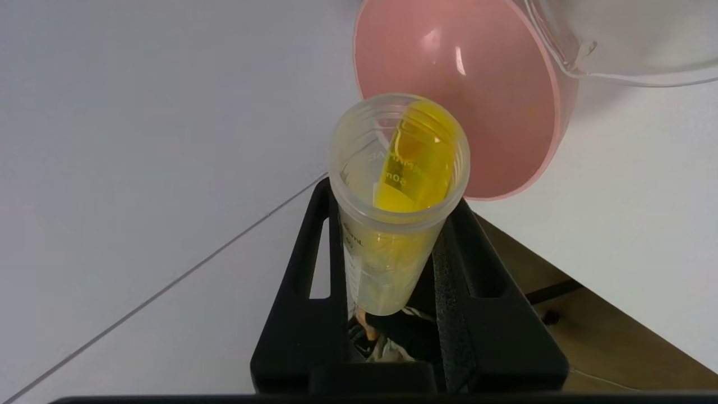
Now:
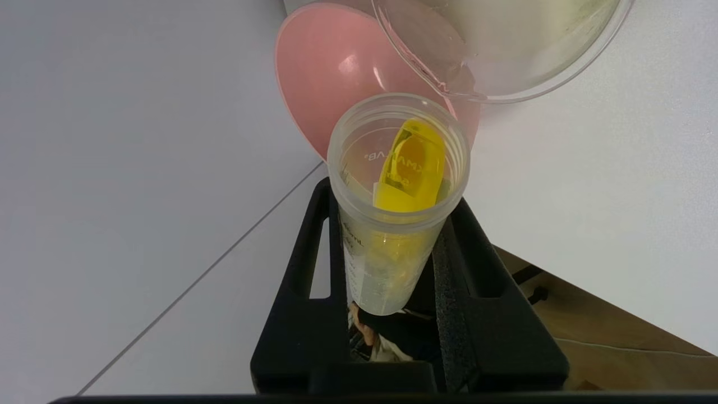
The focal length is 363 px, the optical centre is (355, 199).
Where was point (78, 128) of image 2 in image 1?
[148, 64]
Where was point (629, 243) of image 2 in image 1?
[706, 277]
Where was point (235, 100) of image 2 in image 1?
[301, 63]
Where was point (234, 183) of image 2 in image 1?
[282, 149]
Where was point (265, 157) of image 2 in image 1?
[316, 129]
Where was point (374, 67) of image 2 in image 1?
[457, 47]
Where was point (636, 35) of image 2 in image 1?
out of view
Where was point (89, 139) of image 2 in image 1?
[156, 77]
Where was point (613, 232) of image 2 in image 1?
[690, 262]
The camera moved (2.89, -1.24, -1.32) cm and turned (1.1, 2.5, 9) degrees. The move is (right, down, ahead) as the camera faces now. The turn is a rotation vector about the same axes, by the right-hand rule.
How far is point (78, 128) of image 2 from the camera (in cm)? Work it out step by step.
Match in image 1: (148, 64)
Lens distortion: small
With the camera's turn undone = (148, 64) rotated by (-1.1, -2.5, -9) degrees = (109, 104)
Shift in x = 109 − 78 = 31 px
Pixels from centre = 109 − 355 = -246 px
Depth = (focal length × move right − pixels from centre × move ahead) ÷ shift = (363 × 2.89 − (-246) × (-1.32)) ÷ 31 = (1049.07 − 324.72) ÷ 31 = 724.35 ÷ 31 = 23.4 cm
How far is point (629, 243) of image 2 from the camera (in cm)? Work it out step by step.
Match in image 1: (706, 277)
Lens distortion: small
With the camera's turn undone = (706, 277) rotated by (-1.1, -2.5, -9) degrees = (685, 228)
Shift in x = 685 − 629 = 56 px
Pixels from centre = 685 − 355 = 330 px
Depth = (focal length × move right − pixels from centre × move ahead) ÷ shift = (363 × 2.89 − 330 × (-1.32)) ÷ 56 = (1049.07 − (-435.6)) ÷ 56 = 1484.67 ÷ 56 = 26.5 cm
